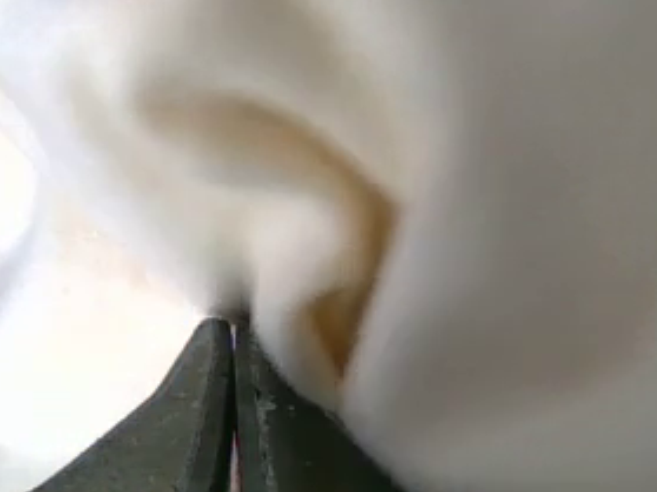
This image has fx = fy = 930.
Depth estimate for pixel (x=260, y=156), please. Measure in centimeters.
12.0
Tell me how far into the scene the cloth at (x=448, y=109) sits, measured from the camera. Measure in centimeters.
10.2
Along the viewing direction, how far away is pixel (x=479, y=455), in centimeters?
10.8
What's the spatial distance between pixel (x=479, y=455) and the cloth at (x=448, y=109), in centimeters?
4.0
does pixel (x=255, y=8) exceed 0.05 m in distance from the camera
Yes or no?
yes
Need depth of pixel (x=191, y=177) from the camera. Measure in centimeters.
12.3
